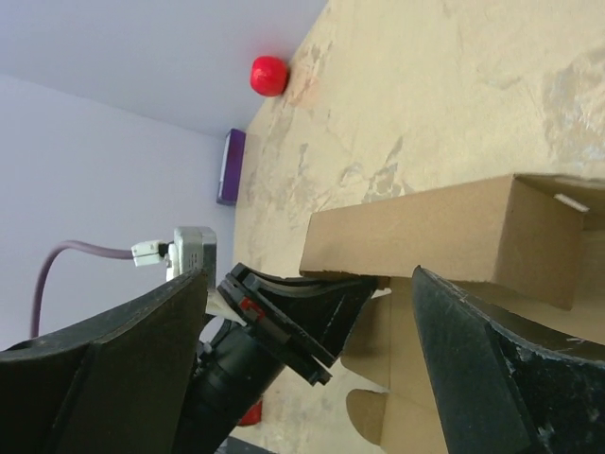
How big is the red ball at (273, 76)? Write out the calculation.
Actual size: about 7.1 cm
Edge pixels: (250, 76), (287, 76)
Apparent size = 287 - 250 = 37 px
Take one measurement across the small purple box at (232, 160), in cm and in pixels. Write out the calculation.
Actual size: about 19.3 cm
Edge pixels: (225, 205), (237, 130)
Apparent size = sqrt((237 - 225)^2 + (205 - 130)^2) = 76 px
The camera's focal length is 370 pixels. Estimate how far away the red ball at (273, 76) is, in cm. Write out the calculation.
Distance = focal length * actual size / apparent size = 370 * 7.1 / 37 = 71.0 cm
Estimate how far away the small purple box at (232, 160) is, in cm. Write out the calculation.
Distance = focal length * actual size / apparent size = 370 * 19.3 / 76 = 94.0 cm
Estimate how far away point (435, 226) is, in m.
0.201
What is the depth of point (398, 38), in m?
0.430
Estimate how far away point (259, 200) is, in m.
0.764
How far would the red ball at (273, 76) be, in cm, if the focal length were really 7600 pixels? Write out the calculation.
Distance = focal length * actual size / apparent size = 7600 * 7.1 / 37 = 1458.4 cm
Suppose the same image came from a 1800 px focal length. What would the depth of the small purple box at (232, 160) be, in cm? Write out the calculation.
Distance = focal length * actual size / apparent size = 1800 * 19.3 / 76 = 457.1 cm
